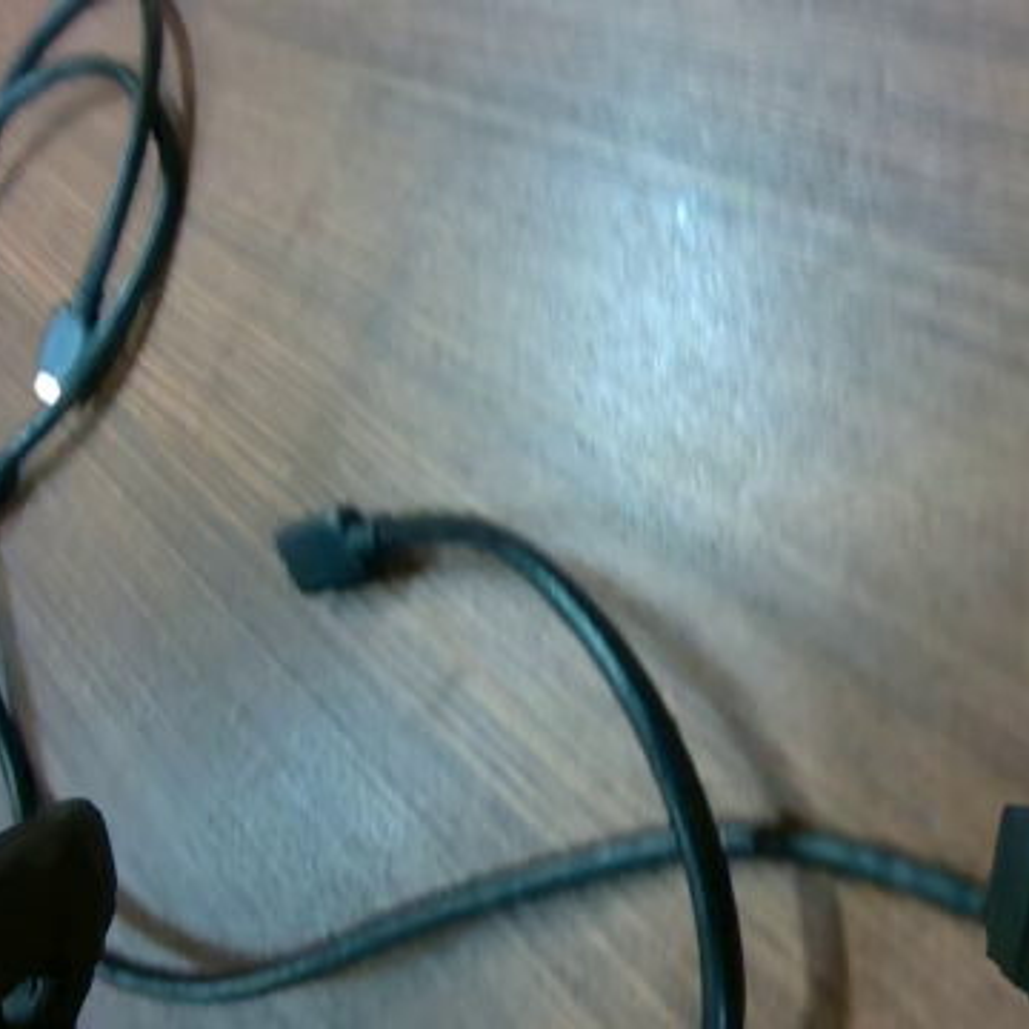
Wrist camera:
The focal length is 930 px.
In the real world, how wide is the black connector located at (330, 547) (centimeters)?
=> About 1.4 centimeters
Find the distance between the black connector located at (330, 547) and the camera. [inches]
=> About 7.0 inches
